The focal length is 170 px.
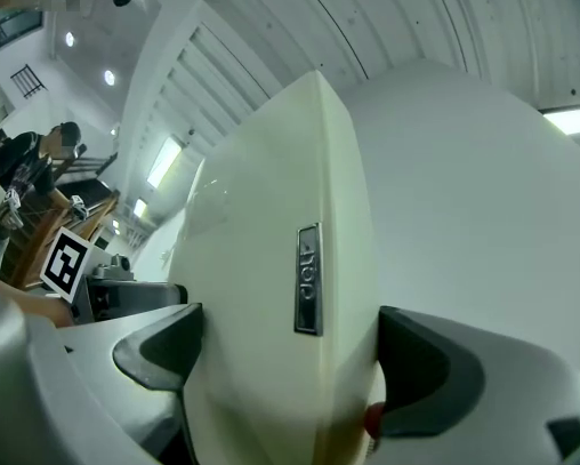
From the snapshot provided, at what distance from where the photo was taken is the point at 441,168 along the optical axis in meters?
0.295

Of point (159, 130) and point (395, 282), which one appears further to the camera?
point (159, 130)

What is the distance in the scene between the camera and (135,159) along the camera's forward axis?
6.994 ft

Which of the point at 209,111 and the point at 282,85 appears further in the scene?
the point at 209,111

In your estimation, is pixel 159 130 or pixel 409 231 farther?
pixel 159 130

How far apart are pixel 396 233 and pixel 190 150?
2308mm

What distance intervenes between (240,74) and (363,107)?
1.104 m

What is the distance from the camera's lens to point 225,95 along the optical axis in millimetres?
1214

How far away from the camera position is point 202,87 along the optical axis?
3.813 feet

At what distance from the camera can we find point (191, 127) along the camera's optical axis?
1.541 metres

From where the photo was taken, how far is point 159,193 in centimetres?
275.1

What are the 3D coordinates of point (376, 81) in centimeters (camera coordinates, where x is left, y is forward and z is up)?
(-54.8, 78.0, 92.7)

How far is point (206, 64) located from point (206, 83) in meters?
0.182

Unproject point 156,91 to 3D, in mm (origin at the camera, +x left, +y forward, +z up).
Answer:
(1404, 1183, 1445)

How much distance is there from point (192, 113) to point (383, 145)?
188.2 cm

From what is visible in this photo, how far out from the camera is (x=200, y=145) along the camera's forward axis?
173.1 cm

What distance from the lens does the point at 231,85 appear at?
1.119 m

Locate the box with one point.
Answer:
[264,336]
